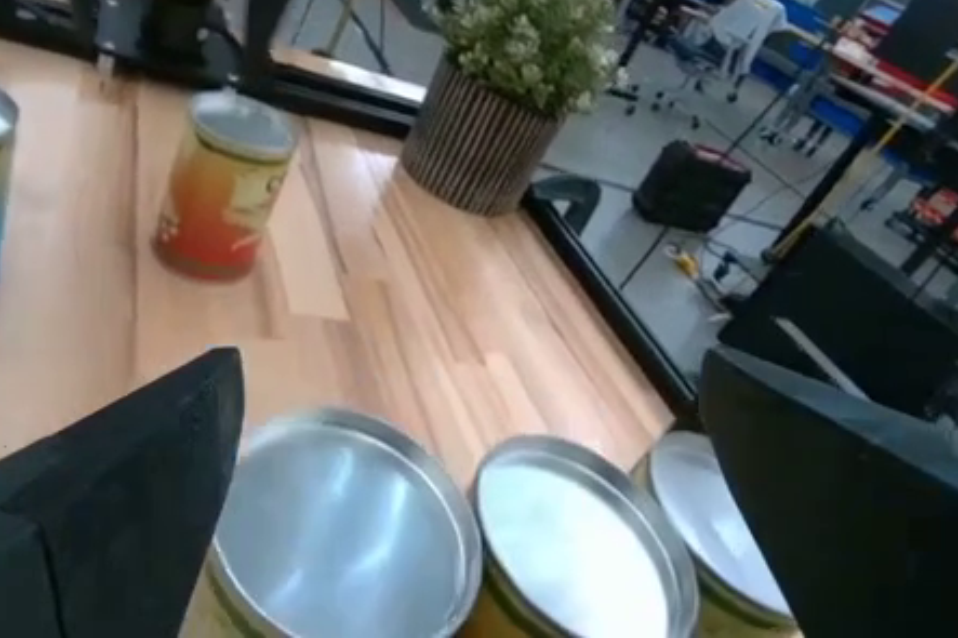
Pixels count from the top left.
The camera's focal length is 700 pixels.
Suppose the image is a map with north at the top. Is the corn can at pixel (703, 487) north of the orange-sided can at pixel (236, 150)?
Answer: No.
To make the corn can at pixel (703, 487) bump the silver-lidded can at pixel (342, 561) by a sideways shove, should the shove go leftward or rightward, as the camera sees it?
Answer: Leftward.
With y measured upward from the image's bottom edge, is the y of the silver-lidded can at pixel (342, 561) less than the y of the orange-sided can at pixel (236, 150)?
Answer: Yes.
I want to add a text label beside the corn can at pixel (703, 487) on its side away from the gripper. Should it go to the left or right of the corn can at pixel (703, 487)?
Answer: Right.
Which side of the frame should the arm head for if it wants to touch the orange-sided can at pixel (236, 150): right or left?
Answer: Left.
